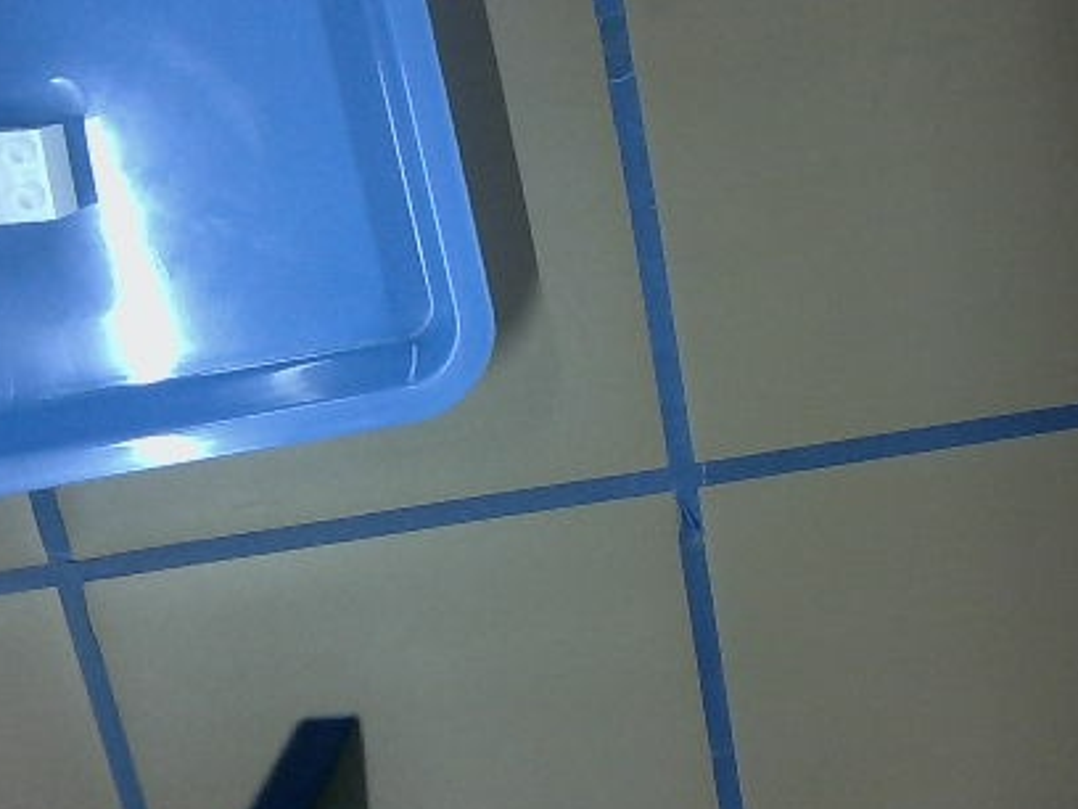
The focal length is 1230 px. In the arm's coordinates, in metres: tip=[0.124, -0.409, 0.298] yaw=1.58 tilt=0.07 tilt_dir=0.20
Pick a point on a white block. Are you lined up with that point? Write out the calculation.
White block: pixel (9, 173)
Where the gripper would land: (662, 305)
Offset right in the picture: about -0.224 m
Offset up in the picture: about 0.058 m
Picture right, in the arm's axes = (cos(yaw), sin(yaw)) = (cos(1.58), sin(1.58)) = (-0.009, 1.000)
Picture up, in the arm's axes = (-sin(yaw), cos(yaw)) = (-1.000, -0.009)
Move = offset right * picture right + offset up * picture up = -0.224 * (-0.009, 1.000) + 0.058 * (-1.000, -0.009) = (-0.056, -0.225) m
New position = tip + move = (0.124, -0.409) + (-0.056, -0.225) = (0.068, -0.634) m
Distance to move = sqrt((-0.056)^2 + (-0.225)^2) = 0.232 m
Lined up (within 0.02 m)? 0.232 >= 0.02, so no
